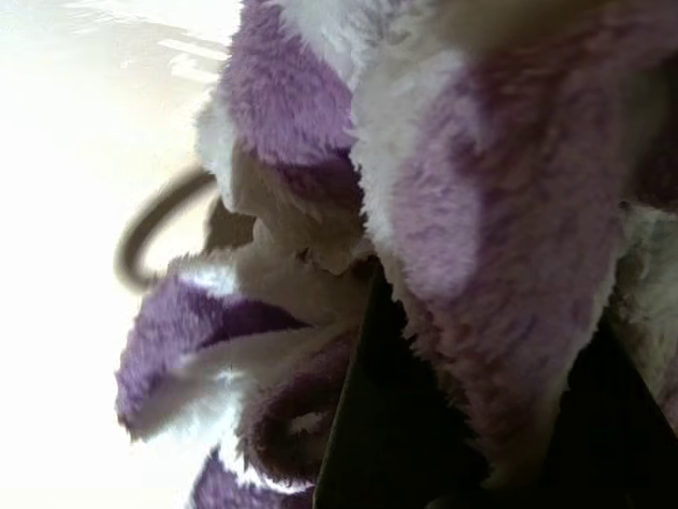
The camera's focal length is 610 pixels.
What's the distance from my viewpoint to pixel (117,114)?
Around 16.6 centimetres.
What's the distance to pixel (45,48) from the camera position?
Around 15.8 centimetres.
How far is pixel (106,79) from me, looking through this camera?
Around 16.2 centimetres.
